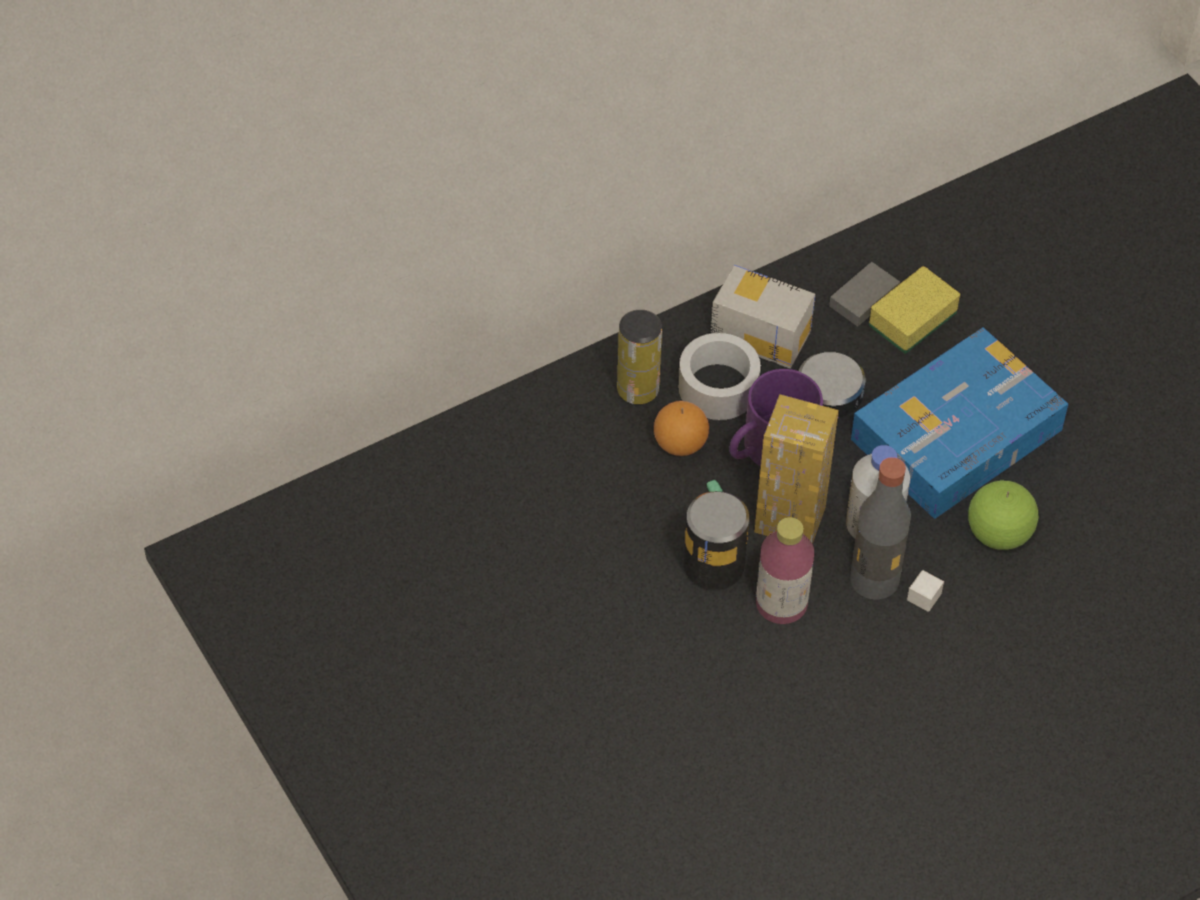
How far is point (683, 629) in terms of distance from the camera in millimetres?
3489

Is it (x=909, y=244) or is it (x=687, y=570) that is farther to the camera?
(x=909, y=244)

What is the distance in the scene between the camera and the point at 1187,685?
345.3 centimetres

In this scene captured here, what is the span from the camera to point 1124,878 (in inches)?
130.00

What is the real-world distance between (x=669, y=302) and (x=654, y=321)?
48.52 inches

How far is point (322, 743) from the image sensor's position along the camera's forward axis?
339.1 centimetres

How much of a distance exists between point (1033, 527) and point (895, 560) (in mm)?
190

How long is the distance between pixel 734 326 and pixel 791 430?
325 mm

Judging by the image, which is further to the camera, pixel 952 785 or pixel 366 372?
pixel 366 372

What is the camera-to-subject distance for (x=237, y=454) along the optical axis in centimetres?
462.9

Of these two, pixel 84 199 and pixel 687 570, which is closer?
pixel 687 570

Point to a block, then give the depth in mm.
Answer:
(925, 590), 3492 mm

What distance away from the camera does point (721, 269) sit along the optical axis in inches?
191.51

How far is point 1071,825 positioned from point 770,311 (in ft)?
2.508

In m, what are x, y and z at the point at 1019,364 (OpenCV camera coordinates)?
(0.526, -0.107, 3.658)

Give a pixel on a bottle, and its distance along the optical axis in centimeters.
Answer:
(785, 573), 340.8 centimeters

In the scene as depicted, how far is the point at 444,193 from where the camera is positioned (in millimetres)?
4954

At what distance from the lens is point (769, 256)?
192.21 inches

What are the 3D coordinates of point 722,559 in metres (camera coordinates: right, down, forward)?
(0.145, 0.130, 3.465)
